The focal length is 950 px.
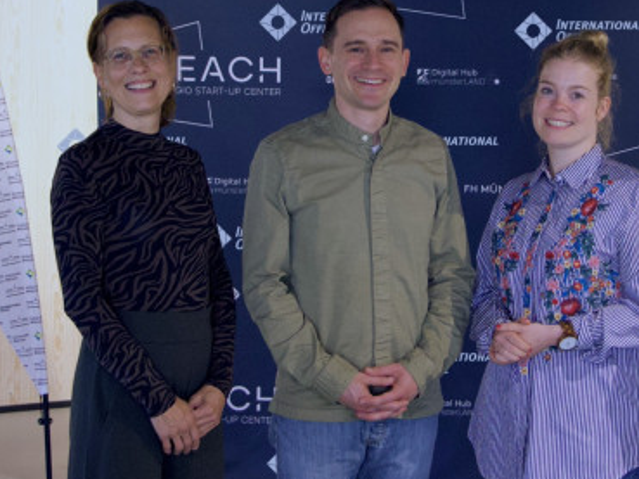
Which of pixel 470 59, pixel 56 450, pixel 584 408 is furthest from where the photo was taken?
pixel 56 450

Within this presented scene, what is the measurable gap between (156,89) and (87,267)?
0.43 metres

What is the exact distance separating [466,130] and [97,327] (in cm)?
212

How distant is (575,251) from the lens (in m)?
1.93

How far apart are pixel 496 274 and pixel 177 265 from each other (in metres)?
0.70

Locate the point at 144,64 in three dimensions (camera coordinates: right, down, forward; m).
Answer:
(-0.38, -0.38, 2.11)

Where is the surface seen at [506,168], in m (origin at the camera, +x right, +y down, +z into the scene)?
(0.74, -0.28, 3.71)

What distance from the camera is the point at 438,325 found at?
83.0 inches

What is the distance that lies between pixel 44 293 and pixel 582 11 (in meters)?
3.56

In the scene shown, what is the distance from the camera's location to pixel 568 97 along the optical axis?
6.41 ft

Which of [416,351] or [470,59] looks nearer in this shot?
[416,351]

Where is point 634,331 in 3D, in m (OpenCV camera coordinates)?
(0.64, 0.19, 1.88)

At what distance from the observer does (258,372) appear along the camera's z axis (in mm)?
3840

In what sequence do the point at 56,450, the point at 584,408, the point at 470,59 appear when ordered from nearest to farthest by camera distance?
the point at 584,408
the point at 470,59
the point at 56,450

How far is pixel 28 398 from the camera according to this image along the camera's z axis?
19.2 feet

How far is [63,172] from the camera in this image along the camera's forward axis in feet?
6.60

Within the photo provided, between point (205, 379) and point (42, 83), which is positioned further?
point (42, 83)

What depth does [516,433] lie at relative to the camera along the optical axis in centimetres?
195

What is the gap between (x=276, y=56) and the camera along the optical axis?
375 centimetres

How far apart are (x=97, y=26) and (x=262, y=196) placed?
1.76 ft

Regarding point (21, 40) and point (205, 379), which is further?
point (21, 40)

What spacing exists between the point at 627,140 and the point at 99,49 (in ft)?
7.41

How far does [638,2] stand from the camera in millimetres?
3585
